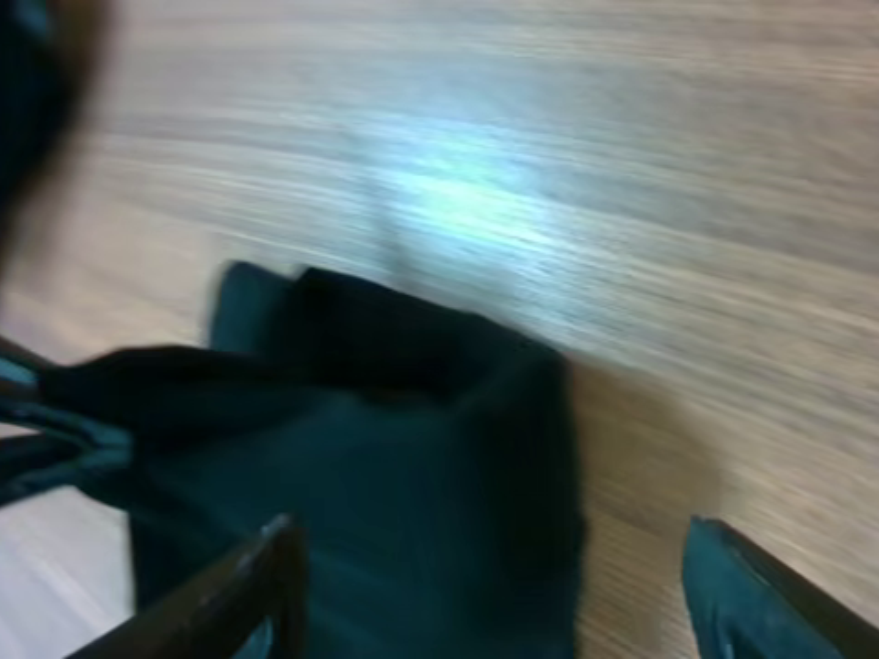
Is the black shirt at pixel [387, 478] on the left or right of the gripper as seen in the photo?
left

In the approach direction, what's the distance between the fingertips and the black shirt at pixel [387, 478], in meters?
0.097 meters

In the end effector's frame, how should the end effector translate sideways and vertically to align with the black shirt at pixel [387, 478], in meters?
0.044 meters left, then 0.065 meters down

